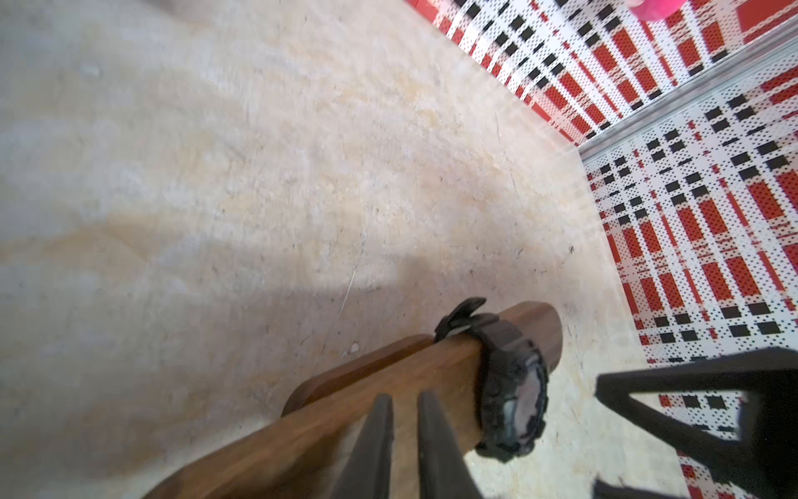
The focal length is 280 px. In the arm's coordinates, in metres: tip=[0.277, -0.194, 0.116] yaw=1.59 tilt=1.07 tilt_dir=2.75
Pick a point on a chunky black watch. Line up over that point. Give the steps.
Chunky black watch: pixel (513, 375)
Going straight down, the gripper lands at: (301, 402)
Error right in the picture ≈ 0.066 m
Error up in the picture ≈ 0.011 m
Picture right, in the arm's axes = (cos(yaw), sin(yaw)) = (cos(1.59), sin(1.59)) = (-0.019, 1.000)
Picture up, in the arm's axes = (-sin(yaw), cos(yaw)) = (-1.000, -0.019)
Move = error right × picture right + error up × picture up = 0.066 × (-0.019, 1.000) + 0.011 × (-1.000, -0.019) = (-0.012, 0.066) m
Goal = tip + move = (0.277, -0.194) + (-0.012, 0.066) = (0.265, -0.128) m
Distance to move = √((-0.012)² + 0.066²) = 0.067 m
Lined up before the move (within 0.02 m)? 0.067 ≥ 0.02, so no
